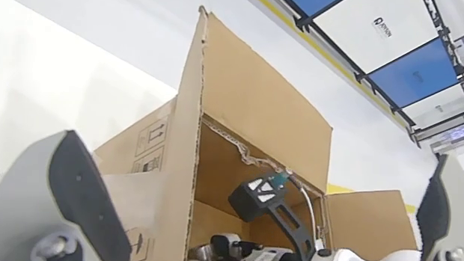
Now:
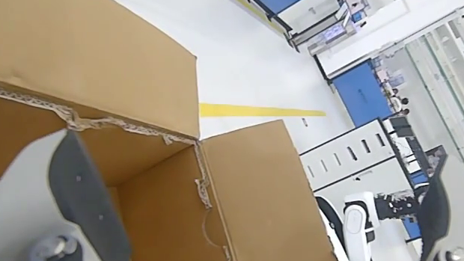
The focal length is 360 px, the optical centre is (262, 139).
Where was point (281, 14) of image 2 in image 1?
[406, 109]
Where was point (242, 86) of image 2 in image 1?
[357, 172]
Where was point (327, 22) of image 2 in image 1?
[454, 122]
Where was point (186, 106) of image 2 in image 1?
[320, 165]
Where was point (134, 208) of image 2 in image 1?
[260, 242]
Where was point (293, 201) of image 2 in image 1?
out of view
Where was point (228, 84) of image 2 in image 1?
[344, 168]
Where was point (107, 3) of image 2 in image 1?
[279, 79]
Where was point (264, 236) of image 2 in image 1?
out of view
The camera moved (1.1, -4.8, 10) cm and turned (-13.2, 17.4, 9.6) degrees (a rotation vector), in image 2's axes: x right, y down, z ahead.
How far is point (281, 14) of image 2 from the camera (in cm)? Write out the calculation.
In image 1: (406, 109)
Lens distortion: small
Without the rotation = (406, 109) rotated by (13.2, -17.4, -9.6) degrees = (280, 13)
Disparity in x = 280 - 281 = -1 px, too small to triangulate
Depth: about 525.5 cm
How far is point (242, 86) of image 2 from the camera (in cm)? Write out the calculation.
In image 1: (357, 172)
Lens distortion: small
Without the rotation = (357, 172) rotated by (13.2, -17.4, -9.6) degrees = (243, 82)
Disparity in y = 82 - 86 = -4 px, too small to triangulate
Depth: about 309.0 cm
